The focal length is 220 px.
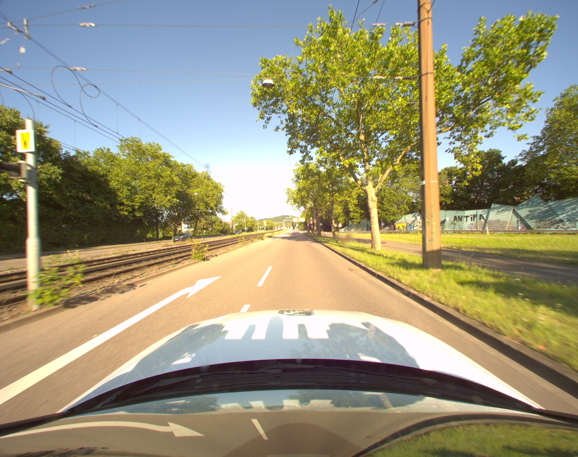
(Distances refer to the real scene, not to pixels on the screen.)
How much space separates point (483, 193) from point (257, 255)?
147ft

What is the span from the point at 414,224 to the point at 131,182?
5337 cm

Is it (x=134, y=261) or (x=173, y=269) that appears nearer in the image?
(x=173, y=269)

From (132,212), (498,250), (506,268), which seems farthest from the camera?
(132,212)

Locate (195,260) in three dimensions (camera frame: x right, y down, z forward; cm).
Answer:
(-445, 151, 991)

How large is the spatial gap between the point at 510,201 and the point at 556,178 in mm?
5771

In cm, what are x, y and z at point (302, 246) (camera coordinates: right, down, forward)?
(86, 163, 1876)

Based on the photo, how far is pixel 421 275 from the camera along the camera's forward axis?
575cm

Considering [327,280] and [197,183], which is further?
[197,183]

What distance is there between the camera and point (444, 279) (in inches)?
208

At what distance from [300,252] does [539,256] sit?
11.3 m

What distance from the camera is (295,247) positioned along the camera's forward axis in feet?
56.9

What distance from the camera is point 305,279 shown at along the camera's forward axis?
653 centimetres

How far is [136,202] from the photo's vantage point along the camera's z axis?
34.4 metres

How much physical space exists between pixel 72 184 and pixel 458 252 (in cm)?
4152

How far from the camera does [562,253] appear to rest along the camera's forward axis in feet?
33.9

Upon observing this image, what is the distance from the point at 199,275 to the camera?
7.27 meters

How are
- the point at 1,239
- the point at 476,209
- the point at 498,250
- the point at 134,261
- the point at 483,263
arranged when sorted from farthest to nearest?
1. the point at 476,209
2. the point at 1,239
3. the point at 498,250
4. the point at 134,261
5. the point at 483,263

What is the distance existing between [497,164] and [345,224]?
40.6m

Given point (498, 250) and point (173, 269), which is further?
point (498, 250)

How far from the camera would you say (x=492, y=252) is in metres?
10.8

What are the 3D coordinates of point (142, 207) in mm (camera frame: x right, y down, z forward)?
(-26055, -3419, 37443)

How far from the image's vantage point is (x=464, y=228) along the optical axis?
38.2 m
